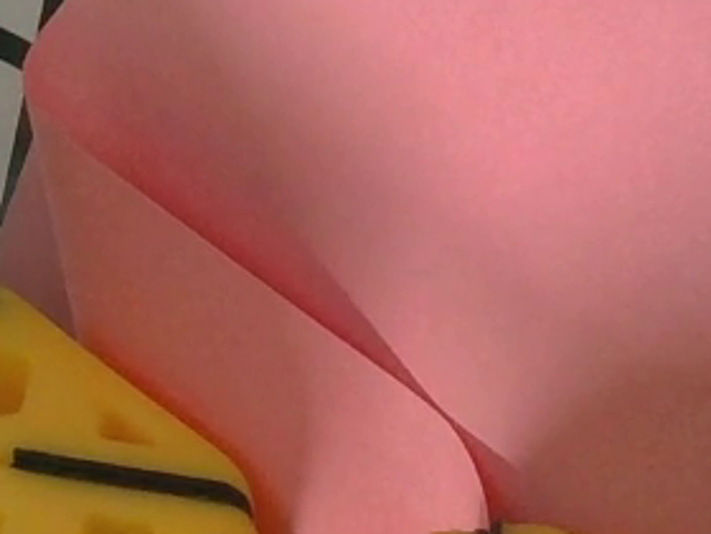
| further back: the surface at (62,293) or the surface at (39,342) | The surface at (62,293). |
| larger camera distance the surface at (498,69) or the surface at (110,301) | The surface at (110,301). |
| depth to the surface at (140,512) | 3.7 inches. |
| sensor-to-surface at (280,481) distance | 4.3 inches. |
